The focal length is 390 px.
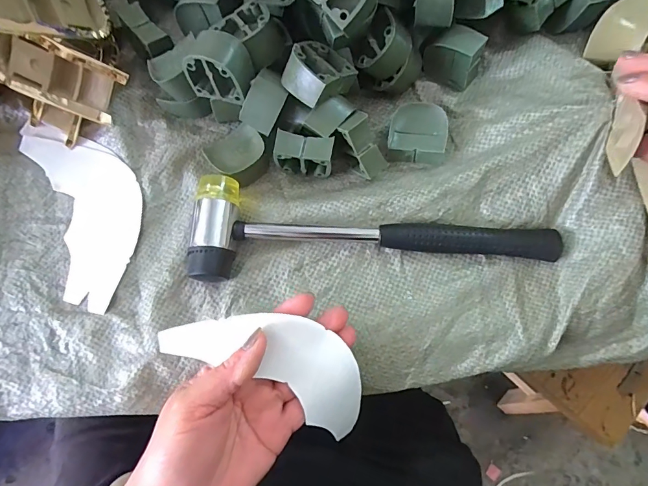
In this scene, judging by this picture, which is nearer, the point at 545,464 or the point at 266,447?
the point at 266,447

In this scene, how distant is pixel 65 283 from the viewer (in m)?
0.30

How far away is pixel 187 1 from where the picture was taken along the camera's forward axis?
300mm

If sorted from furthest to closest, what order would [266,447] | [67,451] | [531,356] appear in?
1. [67,451]
2. [531,356]
3. [266,447]

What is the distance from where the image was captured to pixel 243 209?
1.042 feet

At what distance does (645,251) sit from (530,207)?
0.08m

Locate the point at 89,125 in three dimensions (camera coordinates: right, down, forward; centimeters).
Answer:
(-19.9, -10.0, 33.4)

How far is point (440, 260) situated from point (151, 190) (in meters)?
0.24

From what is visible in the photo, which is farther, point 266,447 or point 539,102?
point 539,102

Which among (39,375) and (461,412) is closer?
(39,375)

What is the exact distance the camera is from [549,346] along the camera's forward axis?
0.954ft

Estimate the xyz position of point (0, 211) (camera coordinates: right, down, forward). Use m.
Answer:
(-0.259, -0.025, 0.316)

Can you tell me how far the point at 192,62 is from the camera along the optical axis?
0.901 ft

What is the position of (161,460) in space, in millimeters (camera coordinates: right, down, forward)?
(-93, 124, 225)

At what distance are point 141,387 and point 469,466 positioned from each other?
1.123 ft

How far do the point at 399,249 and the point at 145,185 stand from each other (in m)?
0.21

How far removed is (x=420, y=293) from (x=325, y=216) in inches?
3.66

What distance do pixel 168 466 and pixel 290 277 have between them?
0.14 metres

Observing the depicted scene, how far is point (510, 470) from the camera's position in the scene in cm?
89.7

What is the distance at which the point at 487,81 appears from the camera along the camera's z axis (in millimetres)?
338

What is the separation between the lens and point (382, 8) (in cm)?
29.2

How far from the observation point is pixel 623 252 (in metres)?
0.28

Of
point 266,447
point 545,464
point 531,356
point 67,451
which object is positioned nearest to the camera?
point 266,447
